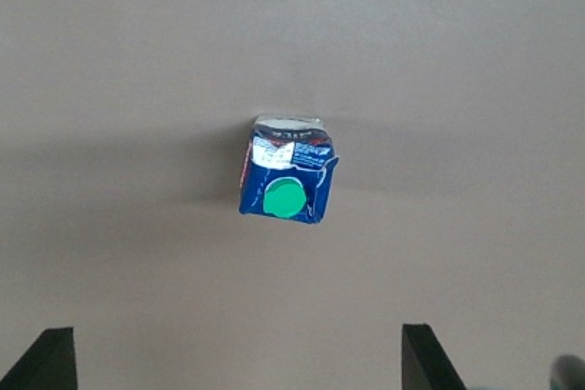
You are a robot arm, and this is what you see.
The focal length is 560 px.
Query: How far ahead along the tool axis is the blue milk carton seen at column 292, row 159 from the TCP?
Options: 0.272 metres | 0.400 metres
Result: 0.272 metres
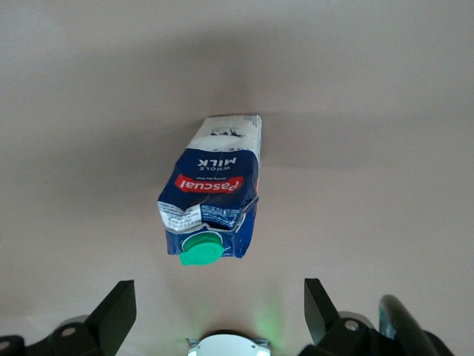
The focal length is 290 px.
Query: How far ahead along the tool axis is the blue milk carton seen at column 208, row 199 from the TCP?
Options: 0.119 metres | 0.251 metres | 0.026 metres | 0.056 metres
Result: 0.056 metres
